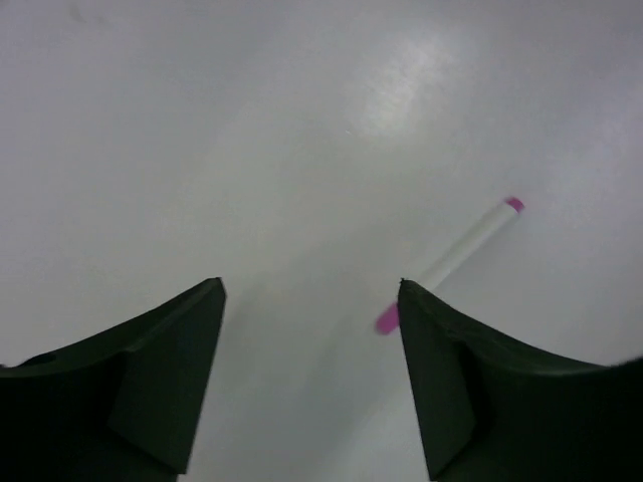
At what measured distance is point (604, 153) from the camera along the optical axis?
0.243 m

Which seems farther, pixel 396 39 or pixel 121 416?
pixel 396 39

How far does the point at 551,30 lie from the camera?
0.776ft

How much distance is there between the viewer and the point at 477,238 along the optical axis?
0.257 metres

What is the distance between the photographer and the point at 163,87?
262 millimetres

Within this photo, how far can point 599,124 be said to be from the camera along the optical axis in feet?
0.791

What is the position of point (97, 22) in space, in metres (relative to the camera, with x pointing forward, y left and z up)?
(0.259, 0.151, 0.146)

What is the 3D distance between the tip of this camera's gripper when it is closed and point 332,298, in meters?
0.124

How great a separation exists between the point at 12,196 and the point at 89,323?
0.107 metres

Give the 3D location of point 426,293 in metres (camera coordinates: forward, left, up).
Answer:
(0.130, -0.033, -0.017)

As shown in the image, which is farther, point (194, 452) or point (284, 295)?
point (194, 452)

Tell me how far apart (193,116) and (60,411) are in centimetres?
23.7

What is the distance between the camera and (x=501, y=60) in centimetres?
24.1

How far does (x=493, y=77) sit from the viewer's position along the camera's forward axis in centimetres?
24.3

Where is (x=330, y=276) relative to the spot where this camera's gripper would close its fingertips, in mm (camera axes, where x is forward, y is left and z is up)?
(120, -10, -6)

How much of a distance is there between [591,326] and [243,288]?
235 mm

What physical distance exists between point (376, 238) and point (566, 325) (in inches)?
5.49

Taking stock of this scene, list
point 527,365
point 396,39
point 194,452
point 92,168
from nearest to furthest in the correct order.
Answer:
point 527,365, point 396,39, point 92,168, point 194,452

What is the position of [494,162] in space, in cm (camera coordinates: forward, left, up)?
(25.0, -10.8, 5.1)

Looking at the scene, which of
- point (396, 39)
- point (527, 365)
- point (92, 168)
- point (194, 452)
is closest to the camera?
point (527, 365)

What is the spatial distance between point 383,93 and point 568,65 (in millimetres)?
113

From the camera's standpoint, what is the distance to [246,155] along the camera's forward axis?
263 mm

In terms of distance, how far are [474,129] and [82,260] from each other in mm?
286

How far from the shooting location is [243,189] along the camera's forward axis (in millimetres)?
266

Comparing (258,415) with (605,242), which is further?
(258,415)

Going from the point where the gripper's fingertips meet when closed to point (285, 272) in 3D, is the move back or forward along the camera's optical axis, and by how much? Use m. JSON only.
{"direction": "forward", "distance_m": 0.122}

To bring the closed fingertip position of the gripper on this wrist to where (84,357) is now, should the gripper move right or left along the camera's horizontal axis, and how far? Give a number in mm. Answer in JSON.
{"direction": "left", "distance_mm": 40}
